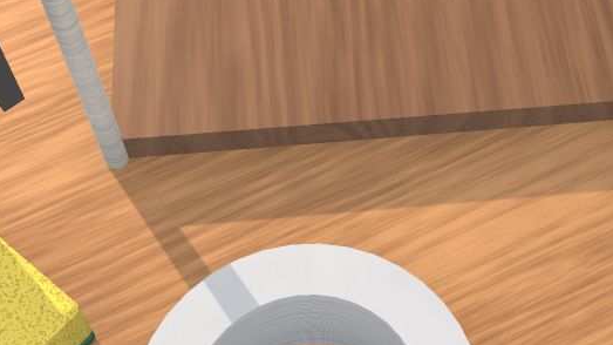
In this image, the depth of the spot at 547,282 is roughly 42.3 cm.
In this image, the depth of the spot at 410,329 is roughly 36.5 cm.
In this image, the depth of the spot at 594,14 is roughly 47.0 cm.
In this image, the depth of the spot at 367,245 is roughly 43.5 cm.
In this image, the depth of the spot at 487,184 is roughly 44.6 cm.
In this image, the depth of the spot at 281,250 is roughly 38.2 cm.
